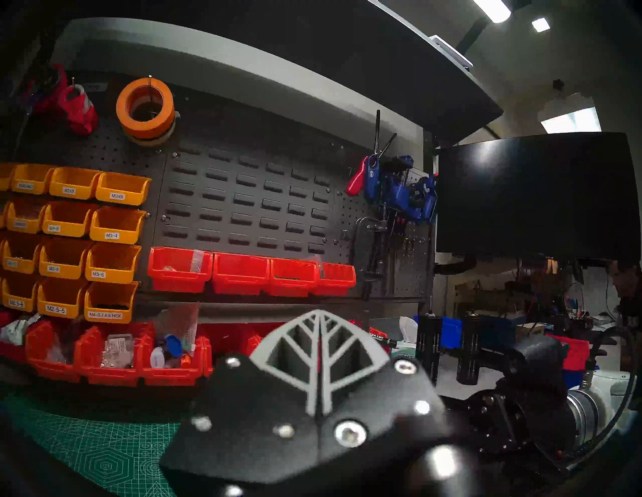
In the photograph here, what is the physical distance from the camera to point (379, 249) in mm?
677

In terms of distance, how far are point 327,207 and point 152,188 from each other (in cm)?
45.9

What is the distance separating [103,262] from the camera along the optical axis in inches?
16.70

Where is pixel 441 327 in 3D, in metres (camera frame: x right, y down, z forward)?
(0.333, 0.213, 0.643)

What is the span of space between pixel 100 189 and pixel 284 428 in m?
0.551

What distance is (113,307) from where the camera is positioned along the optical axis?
0.427m

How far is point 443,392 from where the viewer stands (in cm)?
59.6

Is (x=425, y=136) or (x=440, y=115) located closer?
(x=440, y=115)

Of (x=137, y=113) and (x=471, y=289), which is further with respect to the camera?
(x=471, y=289)

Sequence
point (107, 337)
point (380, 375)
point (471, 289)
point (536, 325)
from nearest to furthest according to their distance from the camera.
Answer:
1. point (380, 375)
2. point (107, 337)
3. point (536, 325)
4. point (471, 289)

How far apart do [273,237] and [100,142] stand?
0.464m

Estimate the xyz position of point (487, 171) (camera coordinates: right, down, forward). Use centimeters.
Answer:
(50.9, -23.6, 68.1)

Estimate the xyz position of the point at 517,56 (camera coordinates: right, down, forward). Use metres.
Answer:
(0.930, -0.908, 0.854)

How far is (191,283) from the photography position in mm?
414

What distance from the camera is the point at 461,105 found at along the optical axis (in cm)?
73.6

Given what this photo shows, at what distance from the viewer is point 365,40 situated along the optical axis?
548 mm

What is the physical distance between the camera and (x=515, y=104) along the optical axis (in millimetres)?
1081

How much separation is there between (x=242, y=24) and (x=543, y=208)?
92.4 centimetres

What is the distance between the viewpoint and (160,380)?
358 mm

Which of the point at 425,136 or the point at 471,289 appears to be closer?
the point at 425,136

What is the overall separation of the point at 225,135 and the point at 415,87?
23.28 inches

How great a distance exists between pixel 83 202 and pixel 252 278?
395mm

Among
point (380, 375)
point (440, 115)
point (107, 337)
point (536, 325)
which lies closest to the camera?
point (380, 375)
